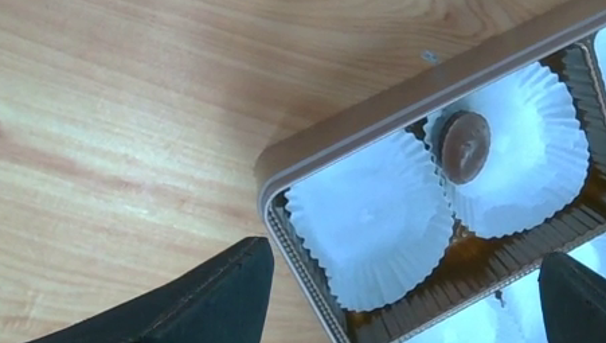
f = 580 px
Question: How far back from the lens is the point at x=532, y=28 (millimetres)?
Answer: 263 mm

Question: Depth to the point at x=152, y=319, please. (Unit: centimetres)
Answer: 9.5 cm

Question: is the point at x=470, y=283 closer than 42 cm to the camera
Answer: Yes

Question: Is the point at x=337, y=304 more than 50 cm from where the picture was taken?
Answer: No

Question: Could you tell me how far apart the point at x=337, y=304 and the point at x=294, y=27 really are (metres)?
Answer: 0.132 m

